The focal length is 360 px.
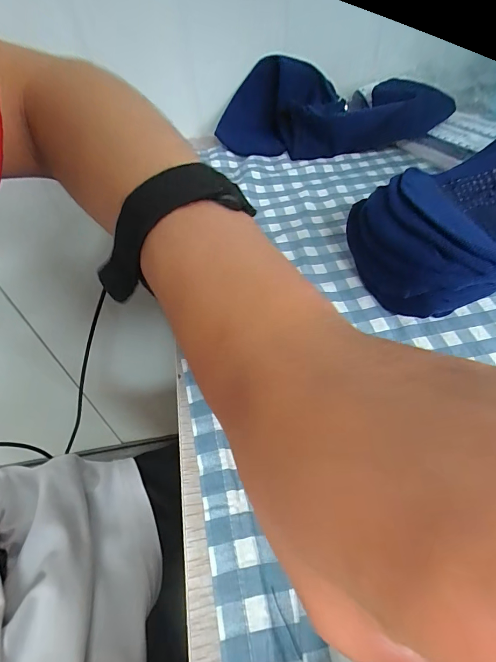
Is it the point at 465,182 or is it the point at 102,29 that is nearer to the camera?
the point at 465,182

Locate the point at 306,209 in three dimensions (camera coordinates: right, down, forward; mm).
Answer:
(52, -107, 316)

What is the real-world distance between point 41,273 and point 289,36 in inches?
17.28

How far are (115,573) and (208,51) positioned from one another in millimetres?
471

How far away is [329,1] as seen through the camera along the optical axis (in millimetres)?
292

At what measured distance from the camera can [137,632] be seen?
0.829ft

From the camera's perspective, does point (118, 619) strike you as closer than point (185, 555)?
No

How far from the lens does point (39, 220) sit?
0.47 m

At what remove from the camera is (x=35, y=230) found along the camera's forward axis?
48.1 cm

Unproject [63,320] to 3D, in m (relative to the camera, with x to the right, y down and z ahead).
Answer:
(-0.308, -0.018, 0.598)

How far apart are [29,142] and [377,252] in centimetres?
22.4

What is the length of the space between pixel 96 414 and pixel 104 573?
569 mm

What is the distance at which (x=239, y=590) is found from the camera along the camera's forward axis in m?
0.14

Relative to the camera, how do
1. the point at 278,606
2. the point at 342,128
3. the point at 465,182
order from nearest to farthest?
the point at 278,606
the point at 465,182
the point at 342,128

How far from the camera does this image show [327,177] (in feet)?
1.14

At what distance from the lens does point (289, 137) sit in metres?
0.37

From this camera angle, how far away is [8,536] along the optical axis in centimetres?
29.0

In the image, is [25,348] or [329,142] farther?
[25,348]

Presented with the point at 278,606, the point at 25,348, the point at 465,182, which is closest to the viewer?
the point at 278,606

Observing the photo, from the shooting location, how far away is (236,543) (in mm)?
151

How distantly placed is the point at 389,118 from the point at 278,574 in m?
0.38

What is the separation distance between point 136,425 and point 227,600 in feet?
2.47

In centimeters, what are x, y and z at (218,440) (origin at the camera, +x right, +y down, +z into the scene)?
(-1.5, 5.5, 18.0)
